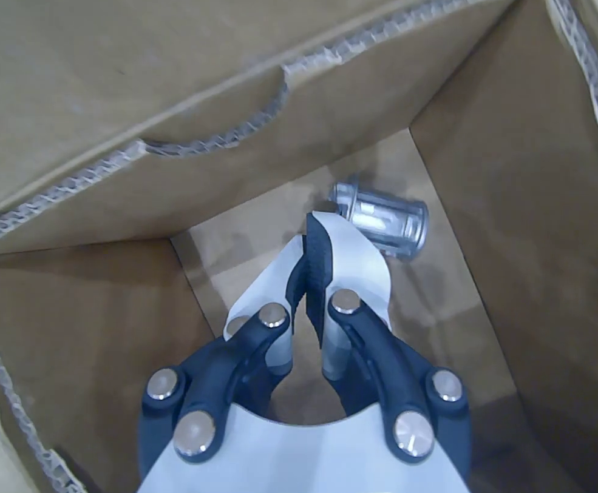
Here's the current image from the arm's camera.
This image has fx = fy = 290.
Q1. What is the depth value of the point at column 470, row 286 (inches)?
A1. Depth: 9.0 inches.

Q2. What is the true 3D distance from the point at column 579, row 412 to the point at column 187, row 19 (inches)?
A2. I'd say 10.2 inches.

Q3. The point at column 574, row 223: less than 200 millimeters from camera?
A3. yes

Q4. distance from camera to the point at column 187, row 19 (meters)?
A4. 0.064 meters.

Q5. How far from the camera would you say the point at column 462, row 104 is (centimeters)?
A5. Its depth is about 14.1 centimeters.

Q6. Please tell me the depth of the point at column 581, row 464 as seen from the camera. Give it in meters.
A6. It's about 0.173 meters away.

